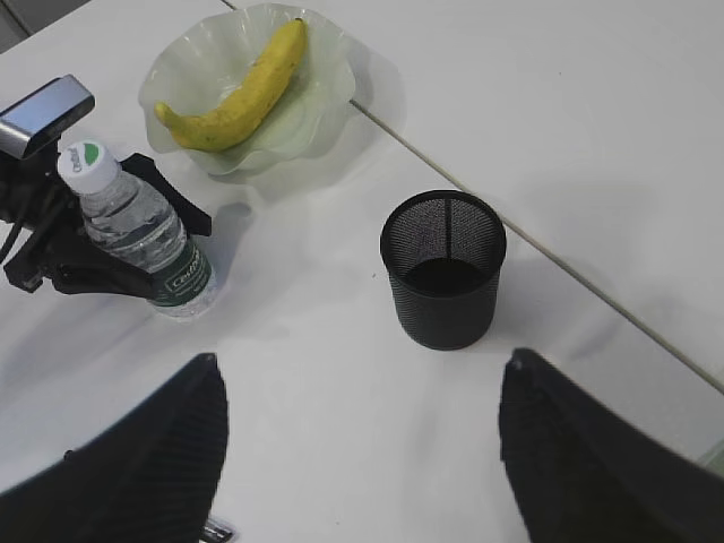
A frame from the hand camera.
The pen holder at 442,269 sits 35.1 cm from the gripper's fingertips.
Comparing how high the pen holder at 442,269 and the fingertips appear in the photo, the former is higher.
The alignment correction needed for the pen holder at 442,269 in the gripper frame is 7.6 cm right and 13.5 cm down.
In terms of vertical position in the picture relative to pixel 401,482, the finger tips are further up.
